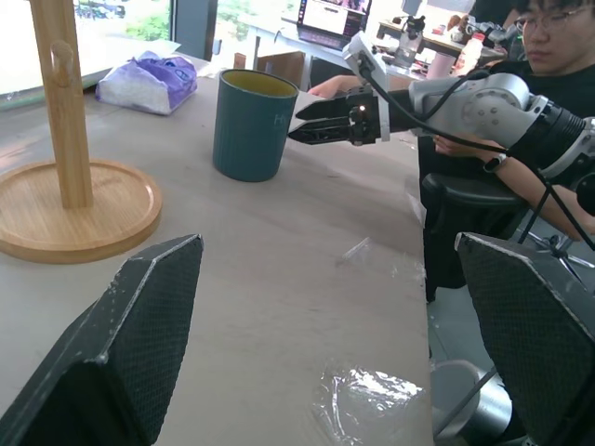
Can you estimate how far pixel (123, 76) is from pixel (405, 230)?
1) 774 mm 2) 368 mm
2) 368 mm
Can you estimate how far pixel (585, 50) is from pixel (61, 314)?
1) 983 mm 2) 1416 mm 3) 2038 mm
1) 983 mm
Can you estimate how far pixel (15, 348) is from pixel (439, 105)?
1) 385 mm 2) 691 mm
1) 385 mm
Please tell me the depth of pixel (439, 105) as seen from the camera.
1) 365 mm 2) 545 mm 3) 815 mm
1) 365 mm
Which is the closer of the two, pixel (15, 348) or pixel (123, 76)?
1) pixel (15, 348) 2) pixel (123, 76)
1) pixel (15, 348)
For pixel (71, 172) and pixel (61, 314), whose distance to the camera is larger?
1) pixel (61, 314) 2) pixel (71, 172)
2) pixel (71, 172)
